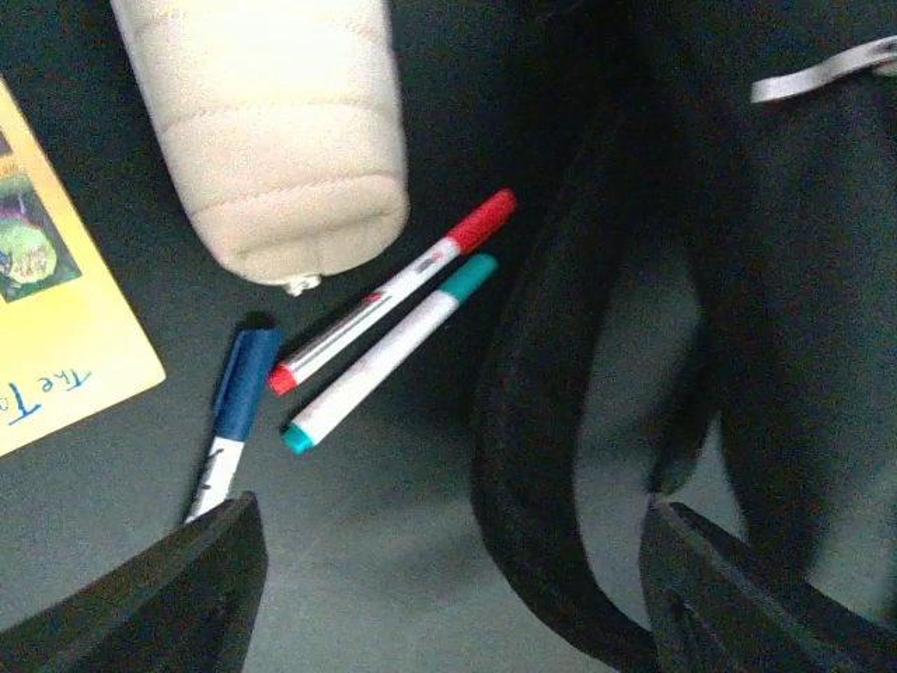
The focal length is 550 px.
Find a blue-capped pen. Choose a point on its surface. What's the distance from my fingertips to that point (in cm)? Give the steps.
Where the fingertips would meet: pixel (453, 529), depth ~ 9.6 cm
Blue-capped pen: pixel (254, 354), depth ~ 19.8 cm
Ahead = object depth - fingertip depth = 19.8 - 9.6 = 10.2 cm
Right of the fingertips ~ -7.1 cm
Down from the fingertips ~ -2.8 cm
Total distance = sqrt(ahead**2 + right**2 + down**2) = sqrt(10.2**2 + (-7.1)**2 + (-2.8)**2) = 12.7 cm
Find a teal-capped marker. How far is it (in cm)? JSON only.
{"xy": [316, 421], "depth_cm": 21.0}
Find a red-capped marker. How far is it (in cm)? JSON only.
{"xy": [494, 213], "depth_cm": 26.3}
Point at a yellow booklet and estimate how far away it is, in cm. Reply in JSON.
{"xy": [76, 356], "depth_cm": 16.6}
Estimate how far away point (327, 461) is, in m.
0.222
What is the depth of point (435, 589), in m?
0.254
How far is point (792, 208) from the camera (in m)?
0.149
